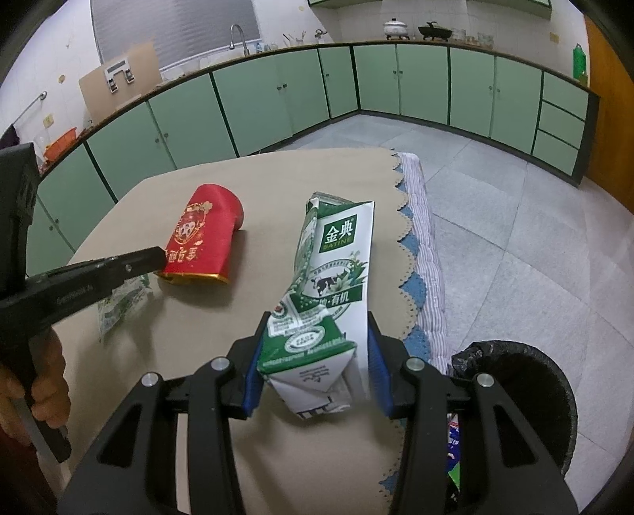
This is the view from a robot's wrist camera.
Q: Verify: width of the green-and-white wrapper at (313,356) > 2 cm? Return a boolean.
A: True
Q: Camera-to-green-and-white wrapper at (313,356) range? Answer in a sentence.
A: The estimated depth of the green-and-white wrapper at (313,356) from the camera is 8.4 cm.
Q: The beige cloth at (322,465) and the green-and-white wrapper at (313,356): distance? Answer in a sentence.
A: The segment joining the beige cloth at (322,465) and the green-and-white wrapper at (313,356) has a length of 5.9 cm.
